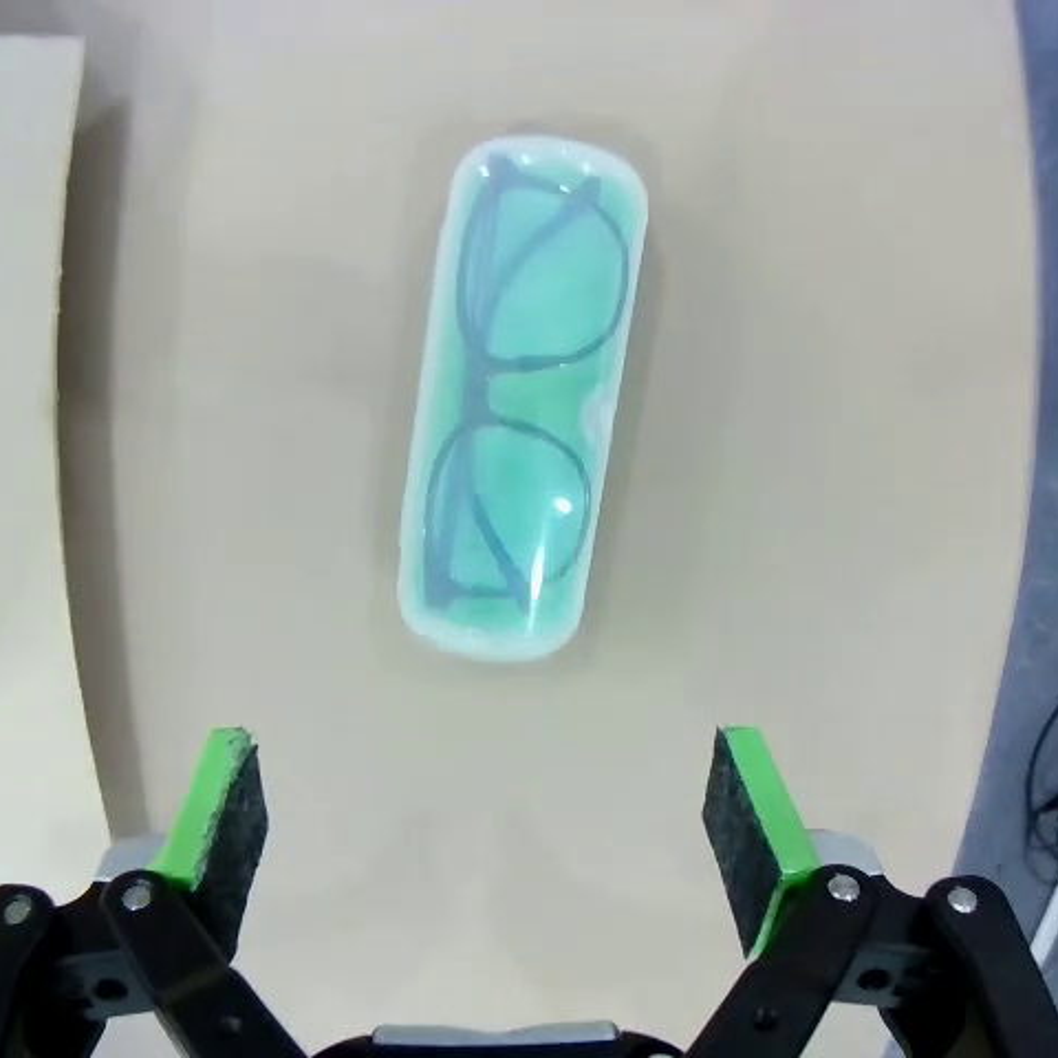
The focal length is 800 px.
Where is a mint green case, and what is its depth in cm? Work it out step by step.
Pixel: (519, 492)
Opposite edges: (473, 655), (559, 140)
Span in the image = √((559 − 473)² + (655 − 140)²) = 522 px
True span ≈ 16.7 cm
Depth = focal length × true span / span in the image = 800 × 16.7 / 522 = 25.6 cm
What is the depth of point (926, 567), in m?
0.276
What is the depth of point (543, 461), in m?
0.240
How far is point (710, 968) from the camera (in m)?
0.326
